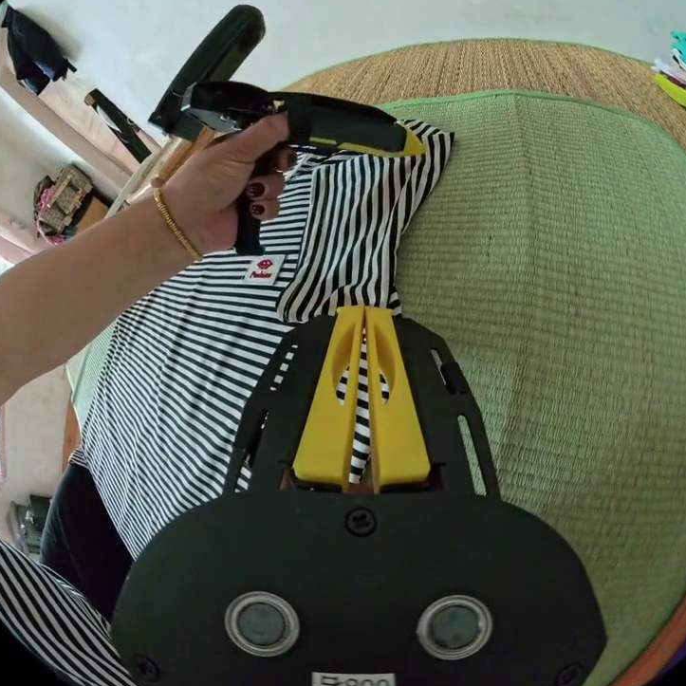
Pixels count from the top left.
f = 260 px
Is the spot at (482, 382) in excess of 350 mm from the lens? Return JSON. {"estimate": false}
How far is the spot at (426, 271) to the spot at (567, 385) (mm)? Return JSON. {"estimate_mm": 127}
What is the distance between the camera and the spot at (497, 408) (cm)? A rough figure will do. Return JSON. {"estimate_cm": 14}
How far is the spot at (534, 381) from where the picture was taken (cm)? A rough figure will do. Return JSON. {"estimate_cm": 13}
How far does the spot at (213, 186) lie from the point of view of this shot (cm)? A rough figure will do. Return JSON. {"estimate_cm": 14}
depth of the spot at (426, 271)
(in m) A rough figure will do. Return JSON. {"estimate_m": 0.19}
